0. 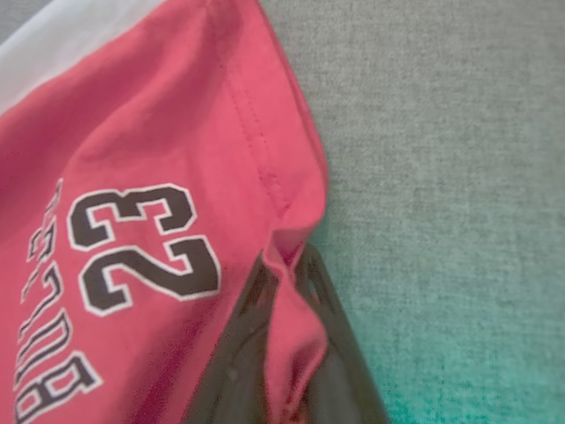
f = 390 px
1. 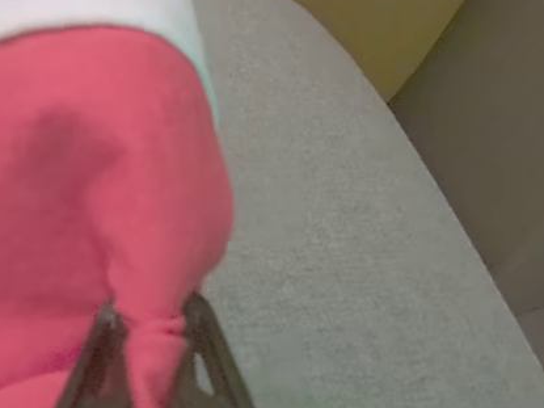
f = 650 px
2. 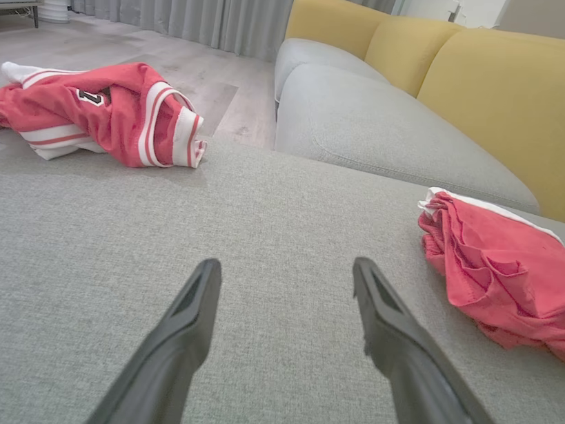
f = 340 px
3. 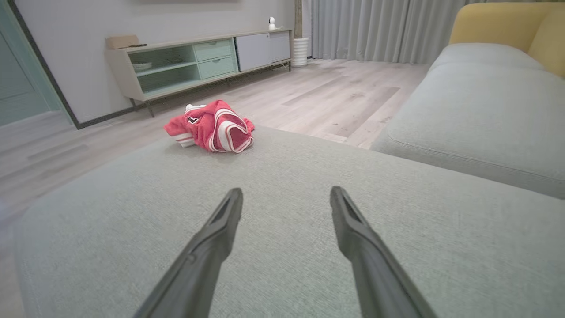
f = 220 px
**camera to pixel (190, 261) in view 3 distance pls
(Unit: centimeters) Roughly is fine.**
7 cm

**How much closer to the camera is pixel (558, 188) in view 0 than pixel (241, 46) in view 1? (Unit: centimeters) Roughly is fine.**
21 cm

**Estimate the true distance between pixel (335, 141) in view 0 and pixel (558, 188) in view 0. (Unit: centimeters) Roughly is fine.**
6 cm

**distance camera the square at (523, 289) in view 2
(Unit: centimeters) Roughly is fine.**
21 cm

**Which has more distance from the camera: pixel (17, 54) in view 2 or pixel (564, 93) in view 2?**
pixel (17, 54) in view 2

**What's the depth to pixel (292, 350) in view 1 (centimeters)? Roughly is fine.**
21 cm

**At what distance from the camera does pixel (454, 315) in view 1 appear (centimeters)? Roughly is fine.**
25 cm

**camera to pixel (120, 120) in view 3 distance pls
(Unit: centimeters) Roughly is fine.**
178 cm

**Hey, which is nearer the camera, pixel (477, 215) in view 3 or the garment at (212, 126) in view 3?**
pixel (477, 215) in view 3

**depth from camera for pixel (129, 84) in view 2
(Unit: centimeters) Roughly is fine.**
32 cm

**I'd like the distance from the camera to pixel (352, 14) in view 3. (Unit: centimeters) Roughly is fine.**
315 cm

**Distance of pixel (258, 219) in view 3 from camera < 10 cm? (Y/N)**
N

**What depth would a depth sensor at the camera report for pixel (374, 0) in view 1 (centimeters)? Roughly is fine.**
52 cm

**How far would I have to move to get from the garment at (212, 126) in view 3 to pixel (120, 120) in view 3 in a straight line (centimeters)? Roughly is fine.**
188 cm

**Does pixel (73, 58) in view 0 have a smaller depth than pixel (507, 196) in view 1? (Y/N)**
Y

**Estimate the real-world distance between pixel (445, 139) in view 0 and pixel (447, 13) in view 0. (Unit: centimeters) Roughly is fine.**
5 cm

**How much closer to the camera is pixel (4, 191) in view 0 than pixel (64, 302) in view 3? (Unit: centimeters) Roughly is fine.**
10 cm

